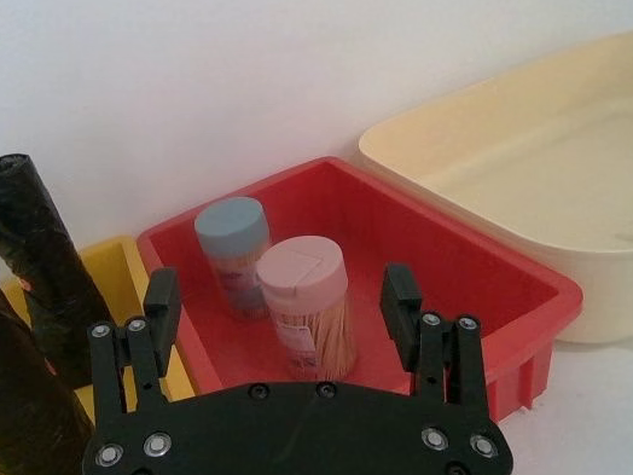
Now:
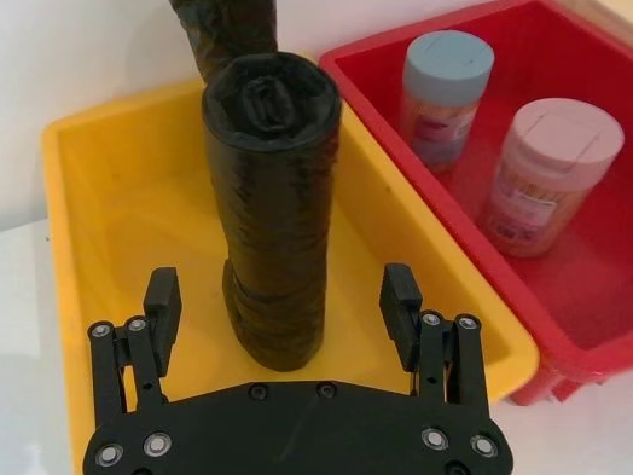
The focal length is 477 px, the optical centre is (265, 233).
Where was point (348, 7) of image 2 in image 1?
[157, 193]
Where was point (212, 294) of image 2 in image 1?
hidden
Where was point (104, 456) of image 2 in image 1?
on the gripper
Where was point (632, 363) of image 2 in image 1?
hidden
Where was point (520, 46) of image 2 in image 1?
[327, 198]
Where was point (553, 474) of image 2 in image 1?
out of view
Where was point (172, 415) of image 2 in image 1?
on the gripper
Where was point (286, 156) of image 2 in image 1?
out of view
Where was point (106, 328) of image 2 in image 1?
on the gripper
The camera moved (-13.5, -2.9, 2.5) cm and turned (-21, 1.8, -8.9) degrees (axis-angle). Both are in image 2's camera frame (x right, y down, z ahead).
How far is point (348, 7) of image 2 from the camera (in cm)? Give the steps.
Same point in image 1: (157, 193)
Lens distortion: small
With the camera's turn undone = (157, 193) rotated by (21, -1.8, 8.9) degrees = (151, -19)
Shift in x = 151 - 348 = -197 px
Pixels from centre = 151 - 265 = -114 px
Depth = (focal length * move right - pixels from centre * move ahead) / shift = (477 * (-13.5) - (-114) * 2.5) / (-197) = (-6439.5 - (-285)) / (-197) = -6154.5 / (-197) = 31.2 cm
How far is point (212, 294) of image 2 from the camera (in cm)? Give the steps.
Same point in image 1: hidden, so can't triangulate
Estimated depth ≈ 29.2 cm
